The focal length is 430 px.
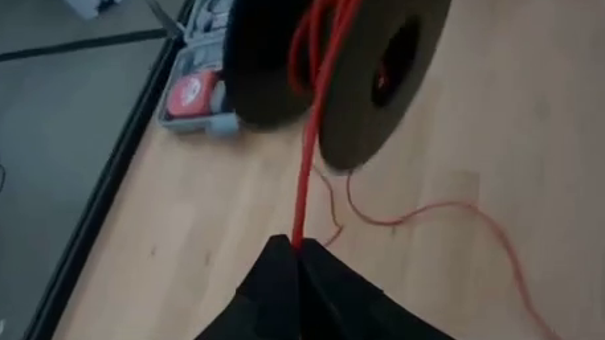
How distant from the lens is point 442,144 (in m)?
0.380

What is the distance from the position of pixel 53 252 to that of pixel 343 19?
1.847 metres

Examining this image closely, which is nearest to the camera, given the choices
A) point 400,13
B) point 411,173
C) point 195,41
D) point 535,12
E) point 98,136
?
point 400,13

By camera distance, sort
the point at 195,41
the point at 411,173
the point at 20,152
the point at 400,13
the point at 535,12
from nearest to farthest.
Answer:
the point at 400,13 < the point at 411,173 < the point at 535,12 < the point at 195,41 < the point at 20,152

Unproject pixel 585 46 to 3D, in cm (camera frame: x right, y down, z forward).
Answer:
(23.2, -10.1, 37.9)

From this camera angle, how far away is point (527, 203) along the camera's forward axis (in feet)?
1.092

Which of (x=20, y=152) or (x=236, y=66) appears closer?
(x=236, y=66)

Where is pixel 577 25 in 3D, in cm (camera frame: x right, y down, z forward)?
(23.3, -12.2, 39.2)

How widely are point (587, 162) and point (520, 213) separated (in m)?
0.060

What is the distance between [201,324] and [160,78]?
32.6cm

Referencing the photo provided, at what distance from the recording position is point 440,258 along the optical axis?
334 millimetres

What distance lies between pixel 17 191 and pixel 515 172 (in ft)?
7.069

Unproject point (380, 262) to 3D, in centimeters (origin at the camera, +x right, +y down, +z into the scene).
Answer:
(6.1, 7.4, 34.8)

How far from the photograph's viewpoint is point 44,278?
1.548m

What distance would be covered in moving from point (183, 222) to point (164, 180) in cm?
6.7

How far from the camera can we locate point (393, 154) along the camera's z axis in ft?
1.286

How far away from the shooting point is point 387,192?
376mm

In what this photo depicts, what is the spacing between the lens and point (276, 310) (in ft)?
0.222

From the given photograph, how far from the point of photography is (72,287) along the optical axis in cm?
44.3

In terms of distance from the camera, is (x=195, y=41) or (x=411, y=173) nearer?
(x=411, y=173)

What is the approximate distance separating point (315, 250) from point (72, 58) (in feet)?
8.651

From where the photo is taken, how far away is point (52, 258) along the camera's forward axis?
1.587 m

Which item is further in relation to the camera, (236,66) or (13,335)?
(13,335)
